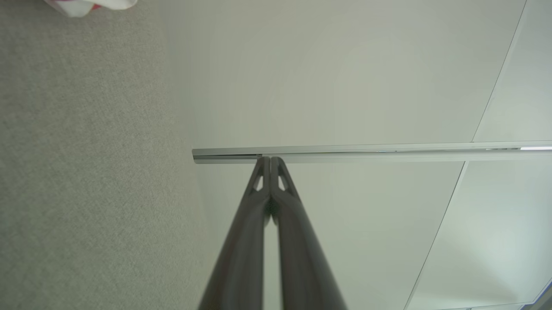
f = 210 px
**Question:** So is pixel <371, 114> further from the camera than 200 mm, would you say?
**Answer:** yep

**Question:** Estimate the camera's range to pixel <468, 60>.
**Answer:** about 50.3 cm

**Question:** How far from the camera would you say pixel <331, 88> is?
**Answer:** about 54.6 cm

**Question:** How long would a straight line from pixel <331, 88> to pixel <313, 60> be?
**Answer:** about 8.4 cm

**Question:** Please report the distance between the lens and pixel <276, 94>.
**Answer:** about 55.8 cm

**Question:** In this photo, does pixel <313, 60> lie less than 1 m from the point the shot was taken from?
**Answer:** yep

